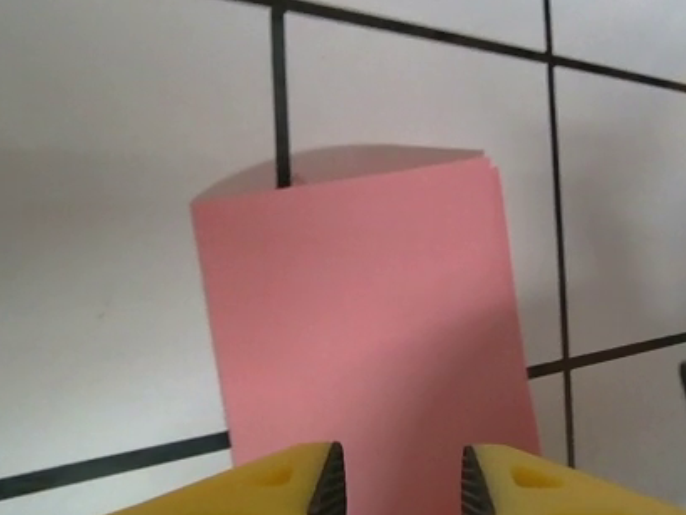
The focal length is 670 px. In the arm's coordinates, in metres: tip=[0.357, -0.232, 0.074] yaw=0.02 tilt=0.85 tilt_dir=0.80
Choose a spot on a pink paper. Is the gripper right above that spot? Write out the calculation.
Pink paper: pixel (361, 302)
Going straight down, the gripper lands at: (216, 413)
Offset right in the picture ≈ 0.038 m
Offset up in the picture ≈ 0.024 m
Picture right, in the arm's axes = (cos(yaw), sin(yaw)) = (cos(0.02), sin(0.02)) = (1.000, 0.020)
Picture up, in the arm's axes = (-sin(yaw), cos(yaw)) = (-0.020, 1.000)
Move = offset right · picture right + offset up · picture up = 0.038 · (1.000, 0.020) + 0.024 · (-0.020, 1.000) = (0.038, 0.025) m
Goal = tip + move = (0.357, -0.232) + (0.038, 0.025) = (0.395, -0.207) m
Length of the move = √(0.038² + 0.025²) = 0.045 m
Lined up (within 0.02 m)? 0.045 ≥ 0.02, so no
